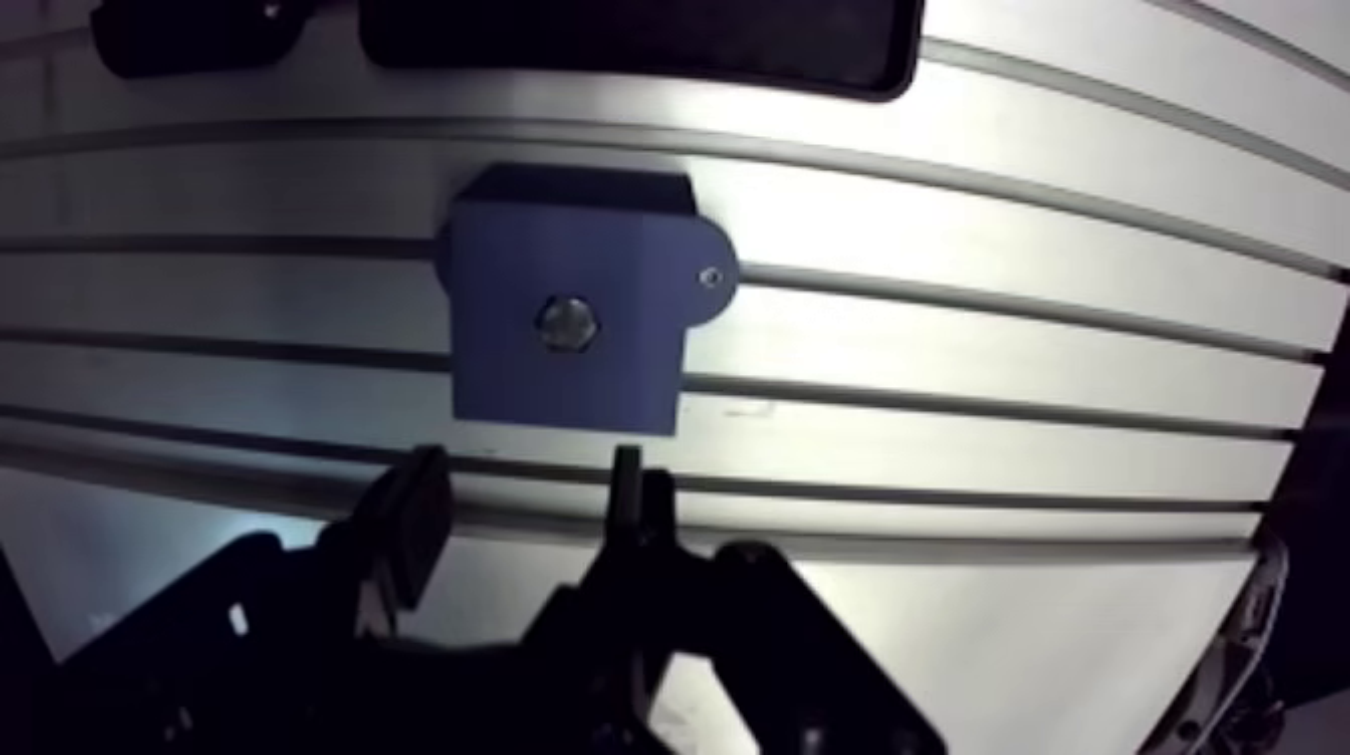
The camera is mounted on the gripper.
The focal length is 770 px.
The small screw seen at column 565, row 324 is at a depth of 233 mm.
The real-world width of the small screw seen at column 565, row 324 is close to 18 mm.
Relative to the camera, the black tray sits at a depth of 256 mm.
